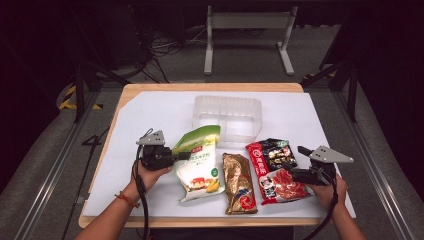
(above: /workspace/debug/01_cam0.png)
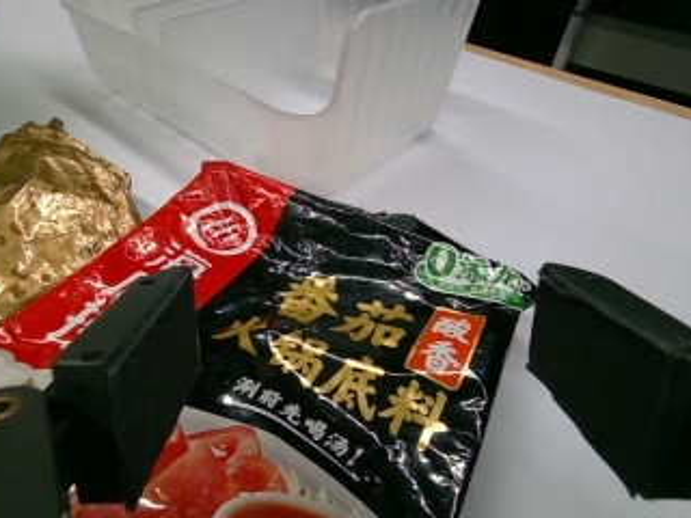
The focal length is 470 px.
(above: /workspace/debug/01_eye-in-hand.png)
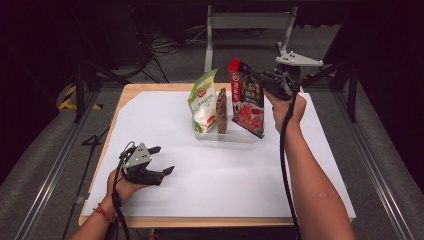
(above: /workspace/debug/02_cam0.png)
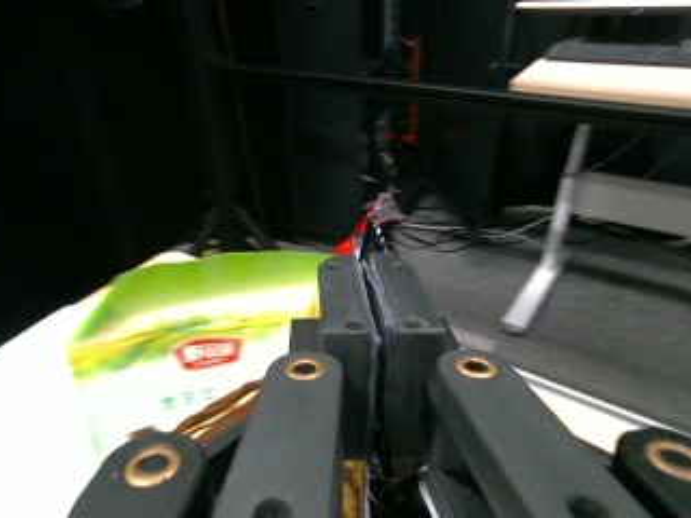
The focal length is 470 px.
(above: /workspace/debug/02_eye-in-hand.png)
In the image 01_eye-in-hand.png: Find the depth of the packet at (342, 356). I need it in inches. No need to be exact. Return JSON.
{"estimate_in": 6}
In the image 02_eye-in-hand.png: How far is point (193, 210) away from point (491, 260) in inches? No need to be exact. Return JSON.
{"estimate_in": 43}
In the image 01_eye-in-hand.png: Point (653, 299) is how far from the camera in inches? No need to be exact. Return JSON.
{"estimate_in": 9}
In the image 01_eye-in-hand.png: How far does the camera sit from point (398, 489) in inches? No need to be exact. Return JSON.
{"estimate_in": 5}
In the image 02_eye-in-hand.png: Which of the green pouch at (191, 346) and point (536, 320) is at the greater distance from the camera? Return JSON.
{"estimate": "point (536, 320)"}
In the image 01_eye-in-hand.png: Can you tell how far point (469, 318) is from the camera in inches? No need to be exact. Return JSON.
{"estimate_in": 6}
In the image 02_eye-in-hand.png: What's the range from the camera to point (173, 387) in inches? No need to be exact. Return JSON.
{"estimate_in": 11}
